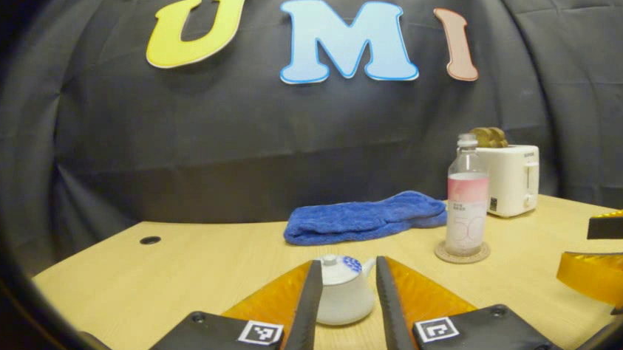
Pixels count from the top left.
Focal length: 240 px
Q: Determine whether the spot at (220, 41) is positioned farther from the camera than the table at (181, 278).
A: Yes.
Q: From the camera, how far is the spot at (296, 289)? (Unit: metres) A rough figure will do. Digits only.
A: 0.11
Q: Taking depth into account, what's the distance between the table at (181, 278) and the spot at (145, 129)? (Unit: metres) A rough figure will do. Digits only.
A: 0.49
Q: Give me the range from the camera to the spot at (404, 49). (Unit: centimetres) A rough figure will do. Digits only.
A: 55
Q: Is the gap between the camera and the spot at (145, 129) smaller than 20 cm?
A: No.
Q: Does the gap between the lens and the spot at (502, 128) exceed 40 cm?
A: Yes.
